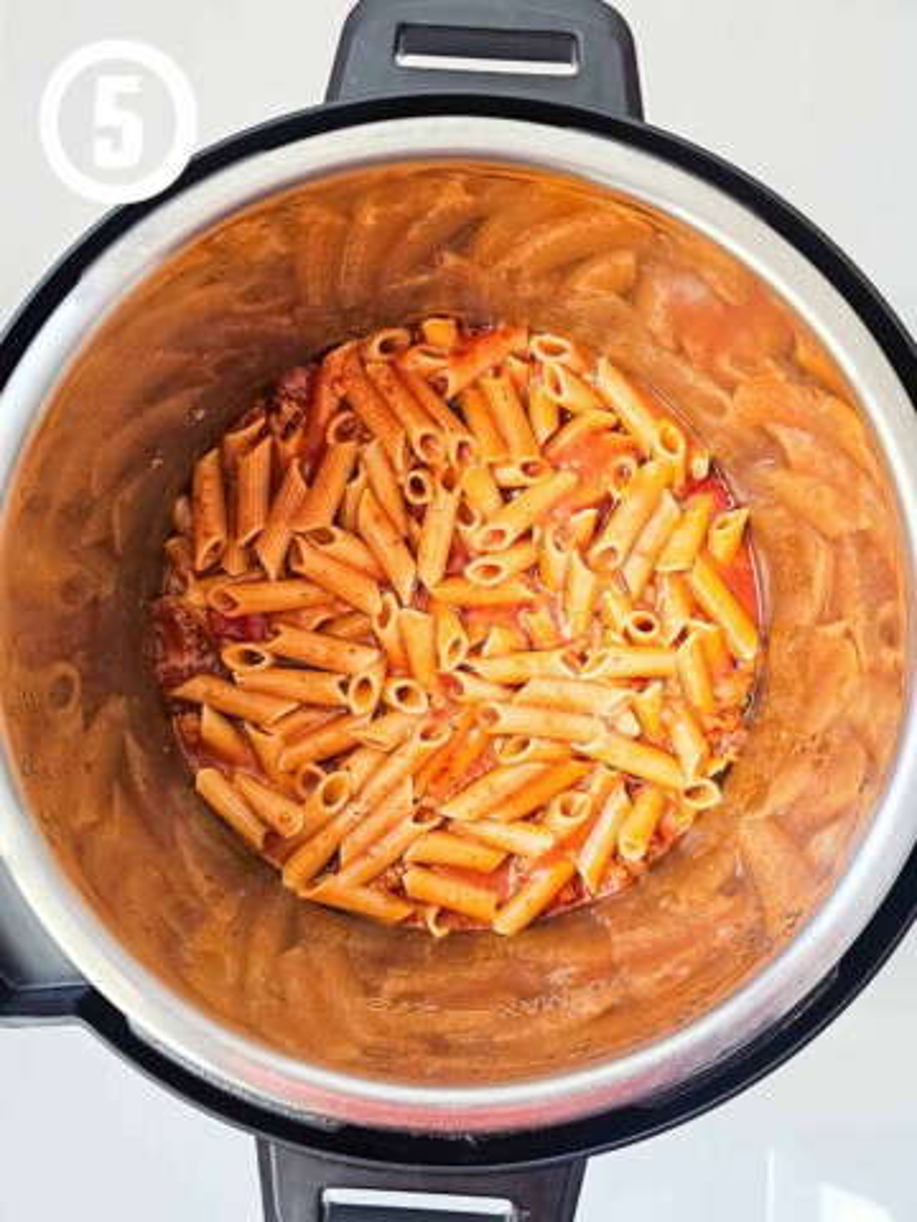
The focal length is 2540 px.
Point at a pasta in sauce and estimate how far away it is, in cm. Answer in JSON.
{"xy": [459, 630], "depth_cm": 91.2}
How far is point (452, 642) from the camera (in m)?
0.910
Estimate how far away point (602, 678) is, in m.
0.908
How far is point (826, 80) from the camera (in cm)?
97.1
